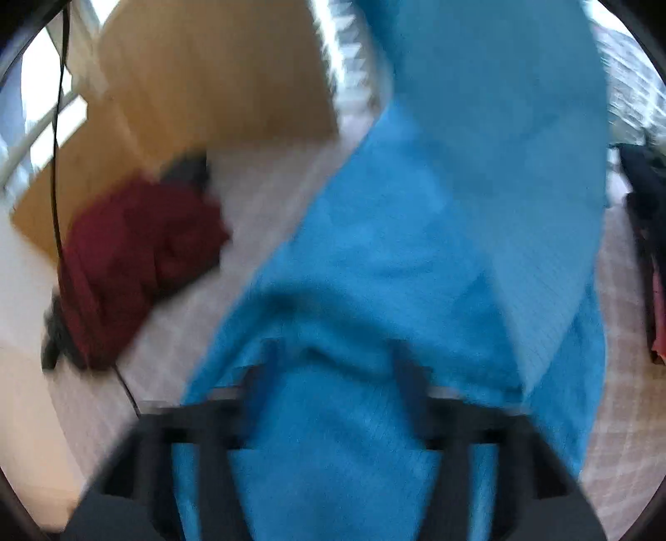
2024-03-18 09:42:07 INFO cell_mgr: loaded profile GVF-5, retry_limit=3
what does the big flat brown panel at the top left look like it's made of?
Wood or cardboard
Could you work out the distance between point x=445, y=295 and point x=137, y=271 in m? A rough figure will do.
0.28
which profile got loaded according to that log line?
GVF-5
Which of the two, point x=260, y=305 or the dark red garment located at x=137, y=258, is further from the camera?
dark red garment located at x=137, y=258
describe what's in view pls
A blurry wrist-cam view of a two-finger gripper over a bright blue cloth on a checked surface, with a dark red bundle to the left and more dark fabric at the right edge.
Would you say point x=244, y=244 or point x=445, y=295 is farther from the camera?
point x=244, y=244
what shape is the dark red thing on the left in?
It's a rounded, crumpled heap.
